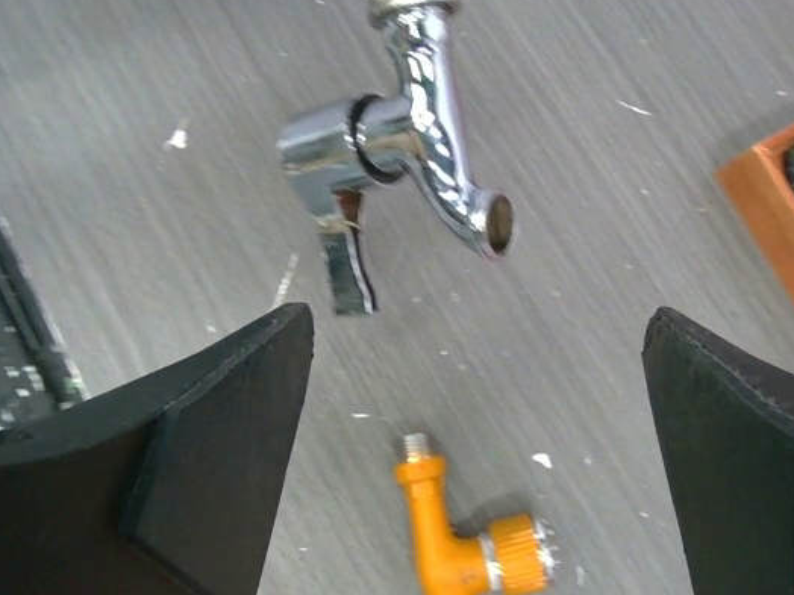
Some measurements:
Measured left/right from the fingertips, the silver faucet at (367, 141) sits 3.0 cm to the left.
Measured against the claw, the orange faucet at (500, 562) lies right.
Counting only the direction the gripper points, the silver faucet at (367, 141) is ahead of the jaw tips by 5.8 cm.
